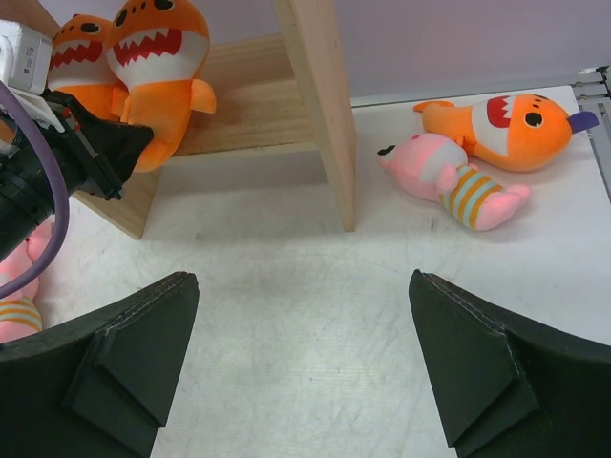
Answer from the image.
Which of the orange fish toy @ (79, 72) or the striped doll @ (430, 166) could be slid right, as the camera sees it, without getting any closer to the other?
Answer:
the striped doll
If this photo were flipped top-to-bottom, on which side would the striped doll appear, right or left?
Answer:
right
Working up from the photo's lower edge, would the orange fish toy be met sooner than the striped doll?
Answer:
no
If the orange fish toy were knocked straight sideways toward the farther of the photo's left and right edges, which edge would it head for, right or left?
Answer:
right
